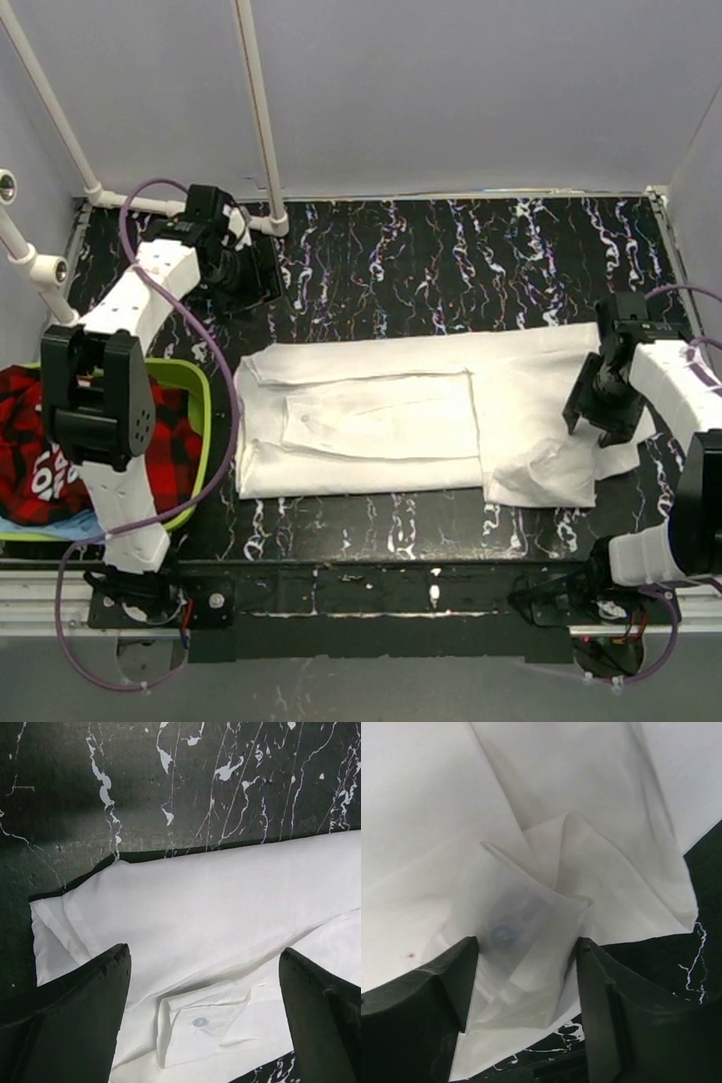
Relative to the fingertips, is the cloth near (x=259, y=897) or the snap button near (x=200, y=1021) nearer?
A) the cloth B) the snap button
A
